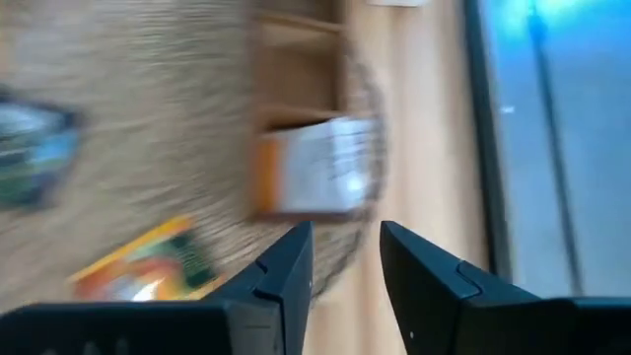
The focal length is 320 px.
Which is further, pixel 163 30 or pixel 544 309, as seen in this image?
pixel 163 30

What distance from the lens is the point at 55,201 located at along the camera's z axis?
21.6cm

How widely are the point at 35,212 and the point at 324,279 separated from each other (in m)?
0.207

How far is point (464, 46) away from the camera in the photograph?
36.4 cm

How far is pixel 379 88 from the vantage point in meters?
0.317

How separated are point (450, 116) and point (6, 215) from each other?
14.64 inches

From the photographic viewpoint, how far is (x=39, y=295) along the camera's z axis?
20.5 cm

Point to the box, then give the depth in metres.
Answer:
(295, 68), 0.278 metres

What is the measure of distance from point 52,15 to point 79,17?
1.7 centimetres

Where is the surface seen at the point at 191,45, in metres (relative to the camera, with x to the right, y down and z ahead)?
(-0.107, -0.110, 0.265)

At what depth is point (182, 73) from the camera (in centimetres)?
25.9

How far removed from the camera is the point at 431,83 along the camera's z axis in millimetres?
340

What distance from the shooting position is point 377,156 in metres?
0.297

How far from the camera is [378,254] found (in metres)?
0.282

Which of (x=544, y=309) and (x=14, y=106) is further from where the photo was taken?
(x=14, y=106)

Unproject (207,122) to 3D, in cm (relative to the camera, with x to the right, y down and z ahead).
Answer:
(-9.1, -4.5, 25.7)

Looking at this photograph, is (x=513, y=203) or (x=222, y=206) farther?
(x=513, y=203)

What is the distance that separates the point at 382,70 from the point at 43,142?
28.2 centimetres
